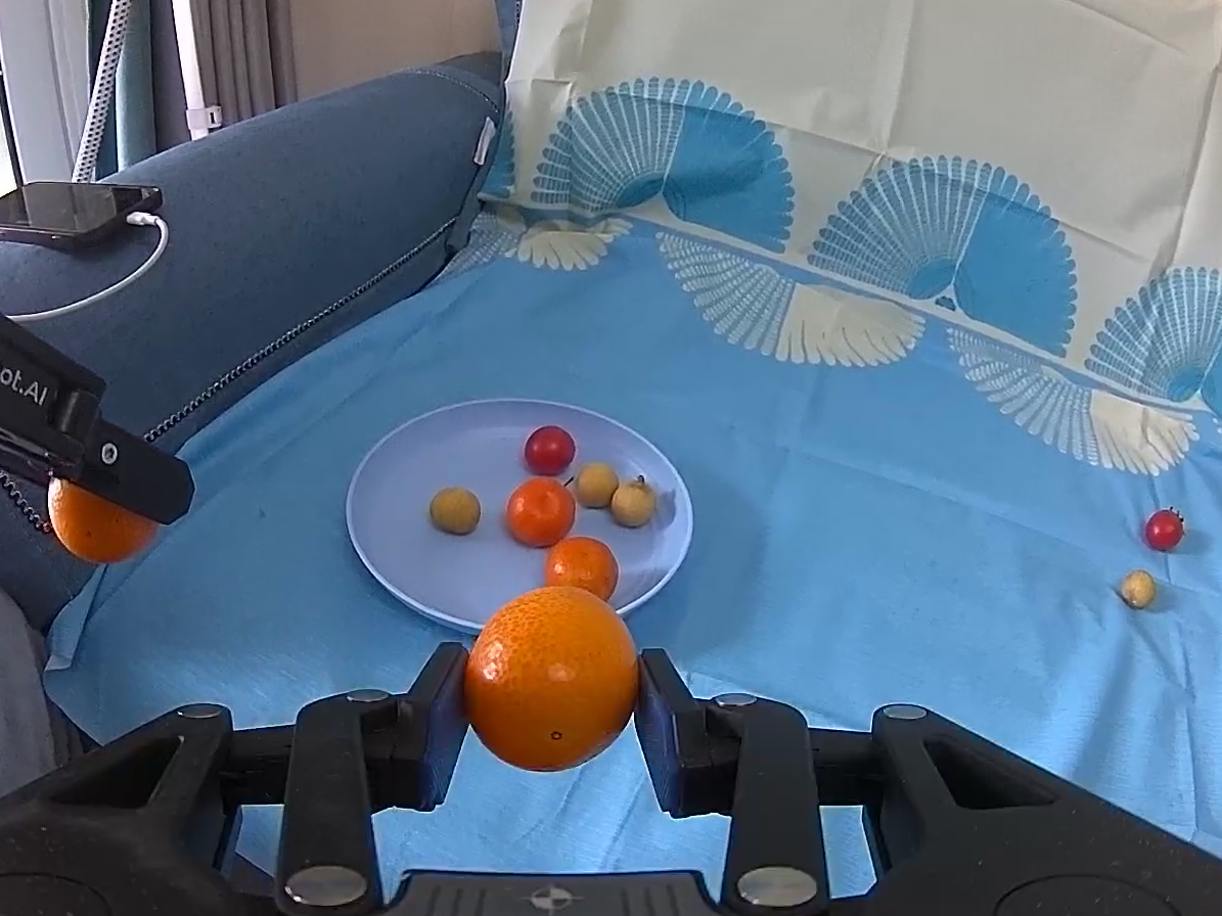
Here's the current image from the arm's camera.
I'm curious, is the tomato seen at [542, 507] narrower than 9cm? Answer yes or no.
yes
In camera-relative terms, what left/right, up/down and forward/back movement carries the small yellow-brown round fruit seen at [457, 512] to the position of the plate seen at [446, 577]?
left 0.4cm; down 3.4cm; back 1.8cm
